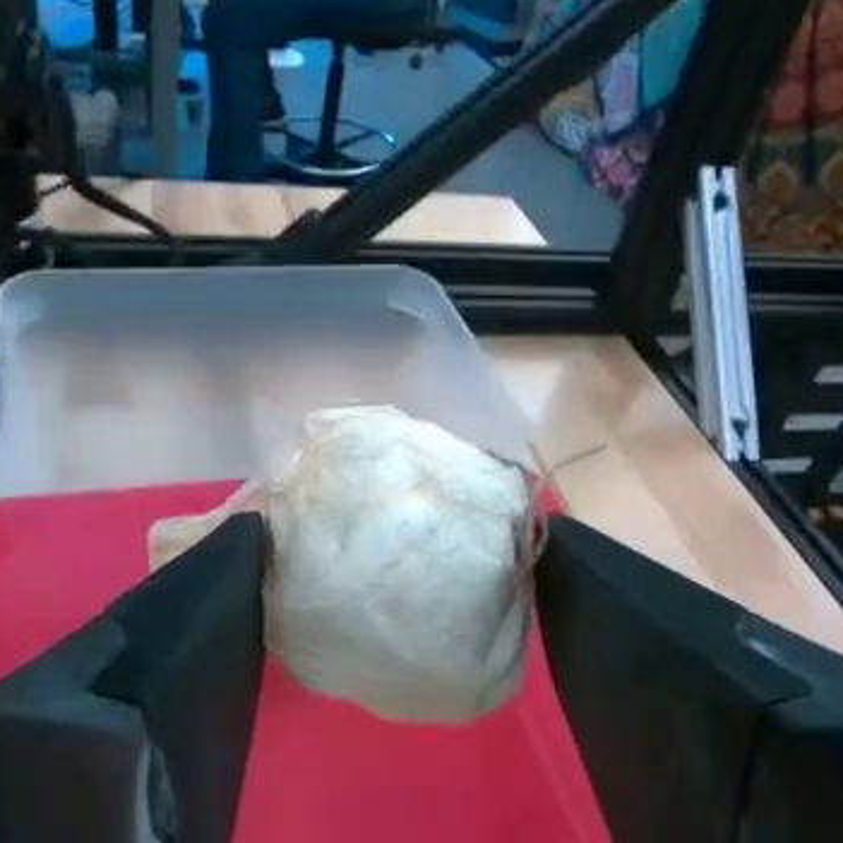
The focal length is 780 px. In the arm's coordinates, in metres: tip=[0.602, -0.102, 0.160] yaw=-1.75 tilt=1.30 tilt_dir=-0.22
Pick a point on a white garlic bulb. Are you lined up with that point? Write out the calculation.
White garlic bulb: at (392, 589)
Spot straight below the gripper: (401, 555)
Error right in the image: about -0.002 m
Error up in the image: about -0.012 m
Image right, in the arm's axes = (cos(yaw), sin(yaw)) = (cos(-1.75), sin(-1.75)) = (-0.178, -0.984)
Image up, in the arm's axes = (-sin(yaw), cos(yaw)) = (0.984, -0.178)
Move = error right * image right + error up * image up = -0.002 * (-0.178, -0.984) + (-0.012) * (0.984, -0.178) = (-0.011, 0.004) m
New position = tip + move = (0.602, -0.102) + (-0.011, 0.004) = (0.591, -0.098) m
Distance to move = sqrt((-0.011)^2 + 0.004^2) = 0.012 m
Lined up (within 0.02 m)? 0.012 < 0.02, so yes
